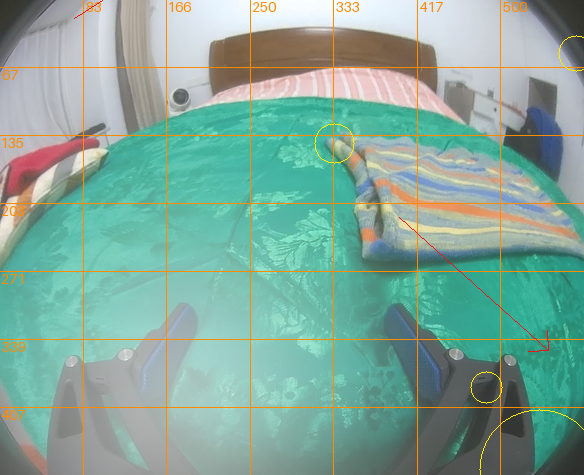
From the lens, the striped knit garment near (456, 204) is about 14 cm away.
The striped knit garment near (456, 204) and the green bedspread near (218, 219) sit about 18 cm from each other.
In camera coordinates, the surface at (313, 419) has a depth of 6 cm.
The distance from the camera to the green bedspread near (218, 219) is 15 cm.
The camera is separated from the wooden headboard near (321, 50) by 118 cm.
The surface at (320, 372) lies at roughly 7 cm from the camera.
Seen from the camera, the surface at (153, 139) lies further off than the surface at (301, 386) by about 35 cm.
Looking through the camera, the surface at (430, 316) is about 9 cm away.
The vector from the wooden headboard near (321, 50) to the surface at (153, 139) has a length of 148 cm.
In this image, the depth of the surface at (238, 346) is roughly 8 cm.
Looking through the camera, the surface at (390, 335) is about 8 cm away.
